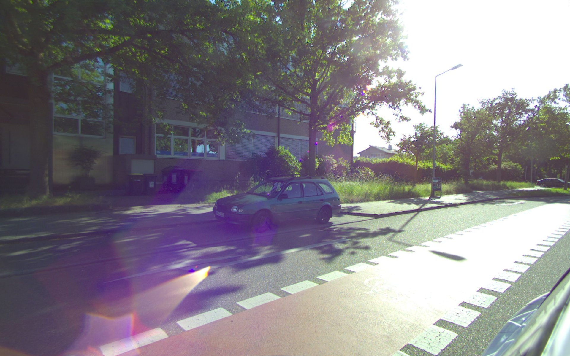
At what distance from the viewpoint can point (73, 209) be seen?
8.77m

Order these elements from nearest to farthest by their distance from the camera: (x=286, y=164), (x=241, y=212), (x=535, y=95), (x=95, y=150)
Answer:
(x=241, y=212) → (x=95, y=150) → (x=286, y=164) → (x=535, y=95)

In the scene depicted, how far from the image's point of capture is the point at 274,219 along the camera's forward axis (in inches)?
315

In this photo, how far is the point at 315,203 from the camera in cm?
894

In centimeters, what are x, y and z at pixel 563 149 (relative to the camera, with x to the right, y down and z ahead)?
(2666, -223, 2780)

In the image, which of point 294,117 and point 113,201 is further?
point 294,117

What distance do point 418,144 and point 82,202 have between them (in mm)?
22155

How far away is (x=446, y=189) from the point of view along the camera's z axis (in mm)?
22503

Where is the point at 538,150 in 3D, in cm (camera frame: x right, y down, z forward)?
(2659, -240, 3051)

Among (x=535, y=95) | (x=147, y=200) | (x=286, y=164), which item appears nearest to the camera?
(x=147, y=200)

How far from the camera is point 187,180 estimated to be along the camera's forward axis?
15.4 meters

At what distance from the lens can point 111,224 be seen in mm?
7599

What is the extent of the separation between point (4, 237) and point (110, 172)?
1191cm

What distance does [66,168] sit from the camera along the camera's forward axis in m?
15.7

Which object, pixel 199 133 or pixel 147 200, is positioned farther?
pixel 199 133

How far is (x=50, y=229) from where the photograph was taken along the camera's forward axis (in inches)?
268

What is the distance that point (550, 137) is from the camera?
3207cm

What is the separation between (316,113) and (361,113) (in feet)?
13.2

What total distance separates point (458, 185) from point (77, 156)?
86.8ft

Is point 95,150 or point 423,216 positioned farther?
point 95,150

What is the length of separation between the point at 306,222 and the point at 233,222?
2.68 meters

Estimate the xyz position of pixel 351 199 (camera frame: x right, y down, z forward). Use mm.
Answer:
(3597, 1222, 15039)

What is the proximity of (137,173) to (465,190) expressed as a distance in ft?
81.1
